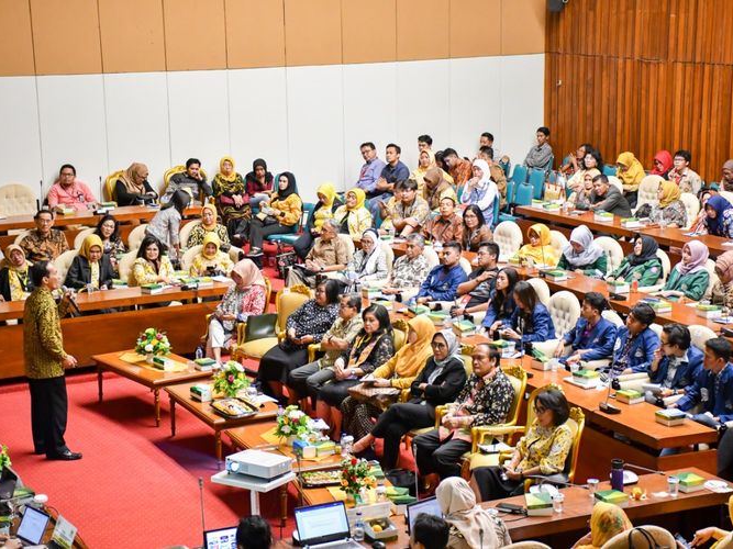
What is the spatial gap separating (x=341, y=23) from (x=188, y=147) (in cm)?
279

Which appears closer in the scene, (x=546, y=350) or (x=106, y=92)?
(x=546, y=350)

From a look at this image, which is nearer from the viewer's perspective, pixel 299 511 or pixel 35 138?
pixel 299 511

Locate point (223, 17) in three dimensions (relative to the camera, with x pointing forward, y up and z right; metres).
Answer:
(15.42, 3.41, -1.89)

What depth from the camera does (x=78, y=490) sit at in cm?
794

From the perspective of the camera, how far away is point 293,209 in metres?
14.0

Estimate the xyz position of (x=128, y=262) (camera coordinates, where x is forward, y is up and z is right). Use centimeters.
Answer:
(1164, 12, -238)

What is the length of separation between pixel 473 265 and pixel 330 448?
397cm

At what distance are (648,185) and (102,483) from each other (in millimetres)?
8272

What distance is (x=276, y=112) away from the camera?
52.4ft

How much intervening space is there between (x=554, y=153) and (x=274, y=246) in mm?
5699

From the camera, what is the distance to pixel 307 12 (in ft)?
52.2

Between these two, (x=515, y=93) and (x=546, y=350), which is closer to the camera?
(x=546, y=350)

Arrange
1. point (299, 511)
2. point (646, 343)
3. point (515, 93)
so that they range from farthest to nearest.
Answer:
point (515, 93)
point (646, 343)
point (299, 511)

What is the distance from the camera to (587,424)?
7.51 metres

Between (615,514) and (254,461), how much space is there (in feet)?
6.82

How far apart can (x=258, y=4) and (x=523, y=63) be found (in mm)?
4268

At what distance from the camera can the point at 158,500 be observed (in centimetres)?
775

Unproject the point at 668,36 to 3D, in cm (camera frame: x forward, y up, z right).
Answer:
(1513, 309, 393)

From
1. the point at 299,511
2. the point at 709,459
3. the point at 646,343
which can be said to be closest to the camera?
the point at 299,511

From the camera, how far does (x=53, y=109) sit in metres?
14.7

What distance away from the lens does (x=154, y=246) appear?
37.0ft

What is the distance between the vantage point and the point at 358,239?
504 inches
